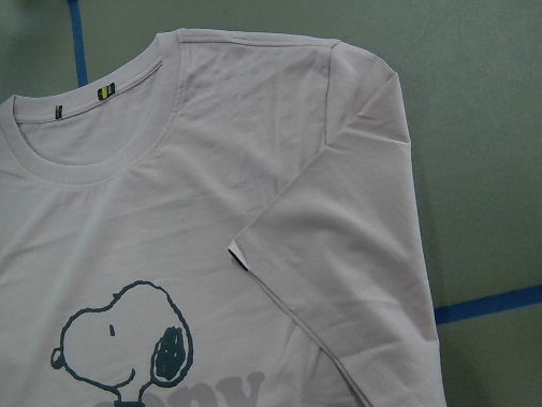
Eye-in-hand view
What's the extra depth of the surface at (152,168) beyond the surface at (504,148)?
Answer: 8.1cm.
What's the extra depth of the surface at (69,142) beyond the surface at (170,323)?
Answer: 6.5cm.
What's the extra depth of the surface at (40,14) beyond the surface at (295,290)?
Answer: 13.3cm.
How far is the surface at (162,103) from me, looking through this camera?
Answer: 39.7cm.
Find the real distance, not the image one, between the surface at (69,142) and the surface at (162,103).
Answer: 9.3cm.
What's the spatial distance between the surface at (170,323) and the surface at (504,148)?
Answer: 25.2cm.
